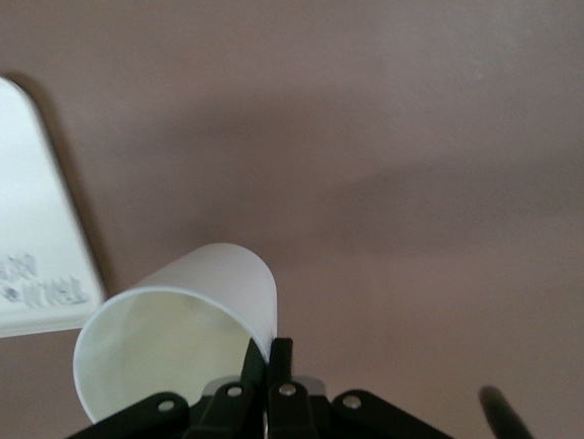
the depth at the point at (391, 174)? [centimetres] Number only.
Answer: 30.0
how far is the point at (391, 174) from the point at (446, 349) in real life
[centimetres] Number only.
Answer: 16.8
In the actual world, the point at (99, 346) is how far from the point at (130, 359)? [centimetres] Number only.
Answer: 2.2
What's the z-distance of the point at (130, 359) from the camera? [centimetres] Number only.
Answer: 17.0
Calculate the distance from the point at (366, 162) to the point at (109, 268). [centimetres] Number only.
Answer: 24.3
